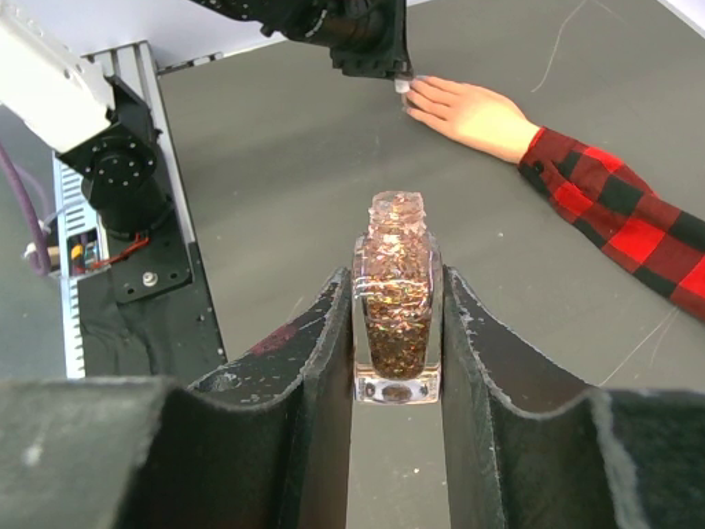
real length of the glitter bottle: 5 centimetres
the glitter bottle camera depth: 12 centimetres
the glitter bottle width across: 2 centimetres
